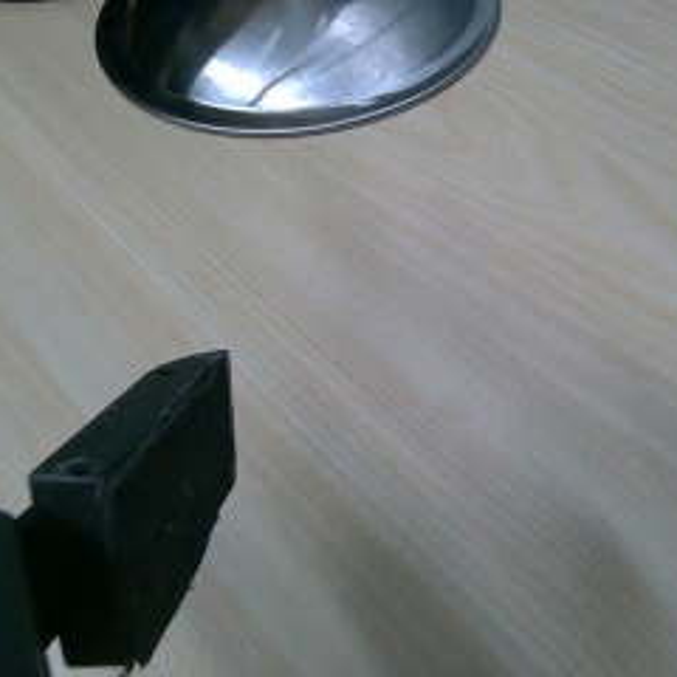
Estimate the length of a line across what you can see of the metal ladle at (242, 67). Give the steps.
Actual span ~ 12.4 cm
Edges: (105, 67), (466, 67)
Span in the image = 466 - 105 = 361 px
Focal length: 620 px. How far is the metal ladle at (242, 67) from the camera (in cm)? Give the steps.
Depth = focal length * actual span / span in the image = 620 * 12.4 / 361 = 21.3 cm
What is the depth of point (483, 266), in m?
0.162
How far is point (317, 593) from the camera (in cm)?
12.0
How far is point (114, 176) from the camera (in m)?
0.184
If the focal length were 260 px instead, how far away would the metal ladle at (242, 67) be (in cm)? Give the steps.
Depth = focal length * actual span / span in the image = 260 * 12.4 / 361 = 8.9 cm
